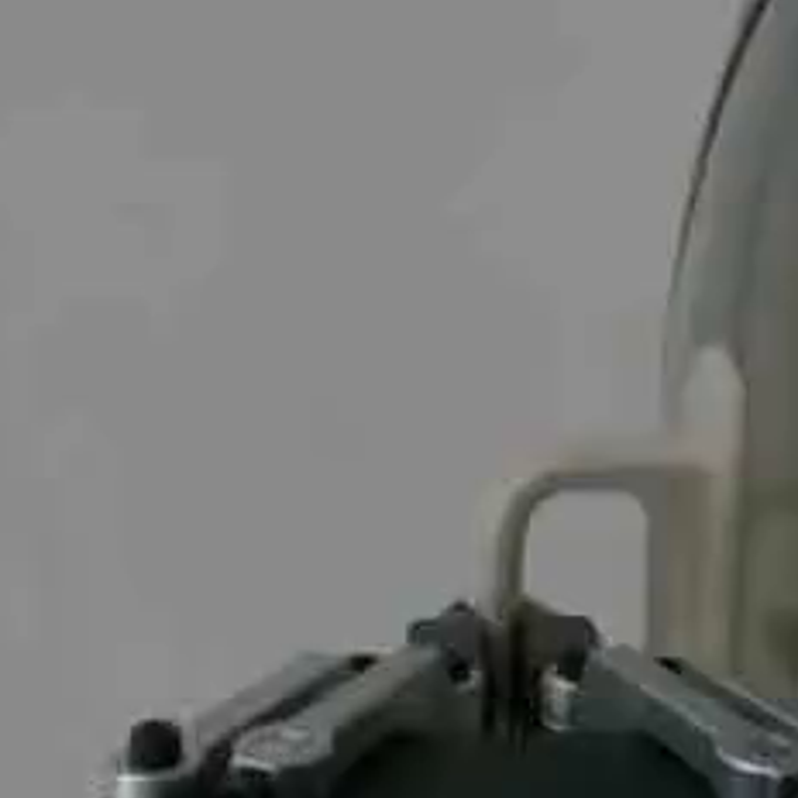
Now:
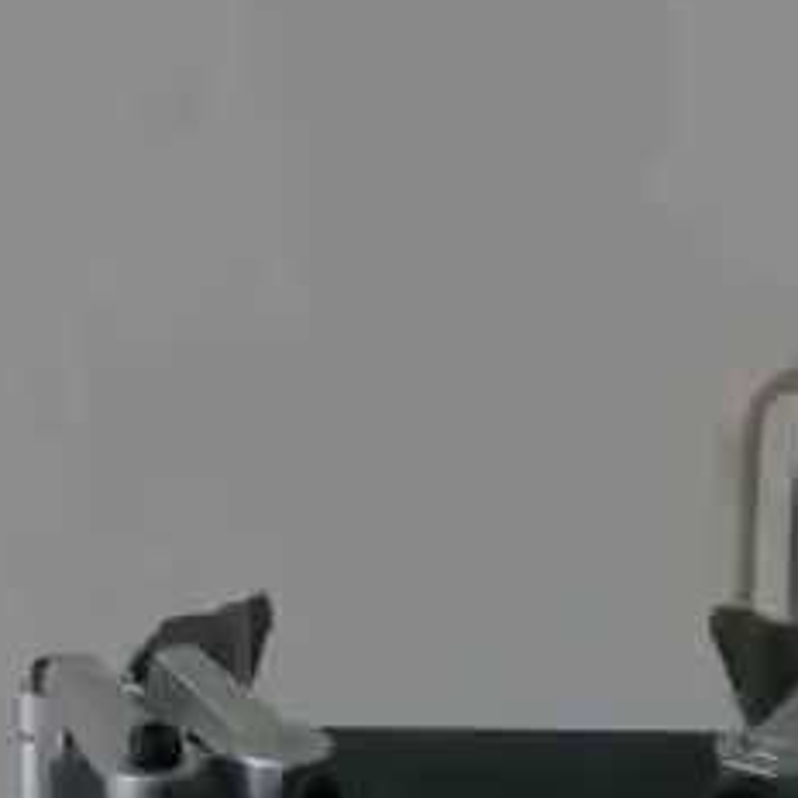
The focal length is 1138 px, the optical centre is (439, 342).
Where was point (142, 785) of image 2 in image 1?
on the gripper
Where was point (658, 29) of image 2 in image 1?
out of view
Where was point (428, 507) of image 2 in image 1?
[305, 539]
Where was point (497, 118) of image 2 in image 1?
[351, 106]
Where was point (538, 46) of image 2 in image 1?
[391, 22]
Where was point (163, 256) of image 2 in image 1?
out of view
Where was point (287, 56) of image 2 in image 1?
[112, 51]
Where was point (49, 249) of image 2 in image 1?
out of view
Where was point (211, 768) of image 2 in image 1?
on the gripper
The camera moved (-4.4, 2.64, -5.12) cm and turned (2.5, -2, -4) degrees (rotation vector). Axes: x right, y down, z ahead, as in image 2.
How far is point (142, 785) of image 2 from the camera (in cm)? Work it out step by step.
In image 1: it moves with the camera, so can't triangulate
Depth: about 12.2 cm
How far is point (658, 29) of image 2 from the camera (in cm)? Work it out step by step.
In image 1: out of view, so can't triangulate
Depth: about 56.9 cm
